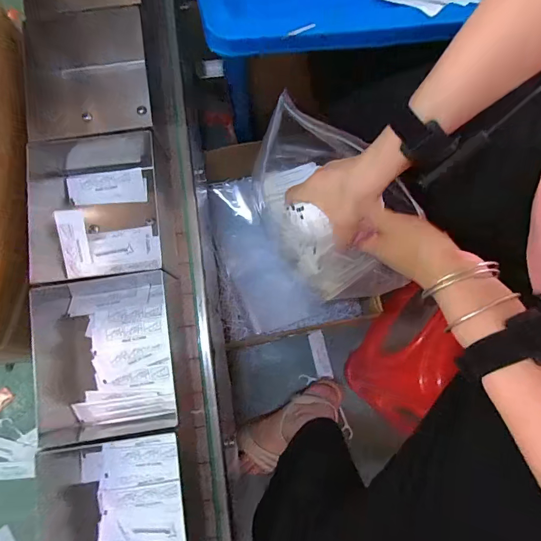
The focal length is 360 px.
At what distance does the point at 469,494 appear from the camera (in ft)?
1.118

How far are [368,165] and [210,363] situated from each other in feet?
0.935

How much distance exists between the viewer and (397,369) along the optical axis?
513 mm

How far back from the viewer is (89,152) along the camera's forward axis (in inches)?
17.78

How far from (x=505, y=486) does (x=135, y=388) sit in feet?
1.238

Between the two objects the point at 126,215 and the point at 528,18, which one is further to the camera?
the point at 126,215

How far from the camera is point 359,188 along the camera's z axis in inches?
14.00

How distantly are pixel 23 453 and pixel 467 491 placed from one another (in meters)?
0.719

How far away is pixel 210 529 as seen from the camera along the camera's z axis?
39.9 centimetres

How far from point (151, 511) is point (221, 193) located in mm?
510

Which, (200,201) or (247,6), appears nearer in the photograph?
(247,6)

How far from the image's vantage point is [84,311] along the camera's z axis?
41.9 cm

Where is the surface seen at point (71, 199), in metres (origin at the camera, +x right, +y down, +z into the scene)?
(-0.245, -0.087, 0.447)

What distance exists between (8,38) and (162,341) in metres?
0.412

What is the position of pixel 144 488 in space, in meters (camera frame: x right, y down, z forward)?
(-0.134, 0.232, 0.388)

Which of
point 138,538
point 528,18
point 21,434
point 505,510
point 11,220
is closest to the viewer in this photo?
point 528,18

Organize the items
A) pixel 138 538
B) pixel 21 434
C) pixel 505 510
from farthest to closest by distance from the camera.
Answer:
1. pixel 21 434
2. pixel 138 538
3. pixel 505 510

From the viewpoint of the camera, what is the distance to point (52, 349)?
0.423 m

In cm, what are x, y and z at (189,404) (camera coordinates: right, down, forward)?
(-9.1, 15.0, 40.9)

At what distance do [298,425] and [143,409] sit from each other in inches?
10.31

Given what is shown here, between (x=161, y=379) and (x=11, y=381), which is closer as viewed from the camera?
(x=161, y=379)

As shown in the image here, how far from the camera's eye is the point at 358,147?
398mm

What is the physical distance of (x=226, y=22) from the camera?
334 millimetres
